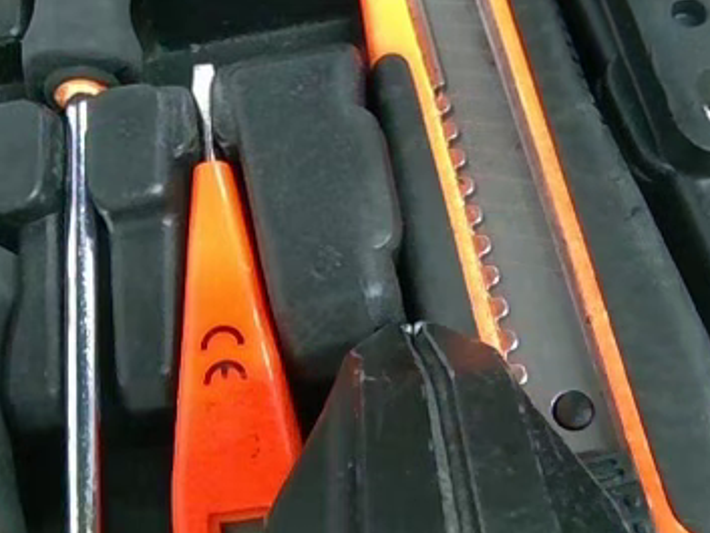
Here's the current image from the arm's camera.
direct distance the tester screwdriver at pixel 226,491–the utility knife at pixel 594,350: 1.9 inches
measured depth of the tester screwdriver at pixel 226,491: 3.7 inches
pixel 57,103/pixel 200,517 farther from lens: pixel 57,103
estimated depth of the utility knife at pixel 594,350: 4.0 inches
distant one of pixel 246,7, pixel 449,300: pixel 246,7
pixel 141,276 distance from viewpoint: 4.2 inches
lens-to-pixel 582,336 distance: 4.1 inches
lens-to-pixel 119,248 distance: 4.3 inches
